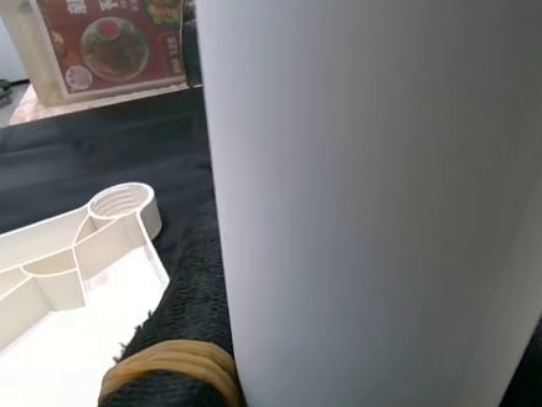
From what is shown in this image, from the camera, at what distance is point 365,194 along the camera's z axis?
0.156 ft

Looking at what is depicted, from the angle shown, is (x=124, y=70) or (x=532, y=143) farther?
(x=124, y=70)

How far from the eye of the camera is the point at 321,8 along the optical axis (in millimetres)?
41

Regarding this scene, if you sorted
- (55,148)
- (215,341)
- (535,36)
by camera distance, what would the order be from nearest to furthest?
(535,36), (215,341), (55,148)

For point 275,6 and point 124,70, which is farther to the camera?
point 124,70

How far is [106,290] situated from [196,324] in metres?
0.34

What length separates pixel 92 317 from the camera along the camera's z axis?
36.3 cm

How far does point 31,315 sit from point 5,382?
0.175ft

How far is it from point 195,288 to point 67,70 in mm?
688

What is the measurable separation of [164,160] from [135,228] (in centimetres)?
13.8

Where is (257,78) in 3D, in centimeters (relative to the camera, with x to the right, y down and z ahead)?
(-0.1, -1.2, 4.7)

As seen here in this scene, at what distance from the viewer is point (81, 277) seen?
15.19 inches

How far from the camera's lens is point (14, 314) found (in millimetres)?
358

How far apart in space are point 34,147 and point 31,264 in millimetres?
273

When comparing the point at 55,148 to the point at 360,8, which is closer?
the point at 360,8

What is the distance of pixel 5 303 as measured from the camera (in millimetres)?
354

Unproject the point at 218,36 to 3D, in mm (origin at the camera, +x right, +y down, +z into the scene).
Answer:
(-5, -16, 49)

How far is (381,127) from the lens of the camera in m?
0.04

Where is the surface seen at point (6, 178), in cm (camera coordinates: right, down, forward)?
(-28.3, -2.7, 55.1)

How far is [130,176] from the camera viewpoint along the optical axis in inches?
20.22

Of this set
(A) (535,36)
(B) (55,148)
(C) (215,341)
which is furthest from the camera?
(B) (55,148)

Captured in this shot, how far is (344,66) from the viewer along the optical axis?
42mm

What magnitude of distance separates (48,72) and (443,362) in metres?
0.72
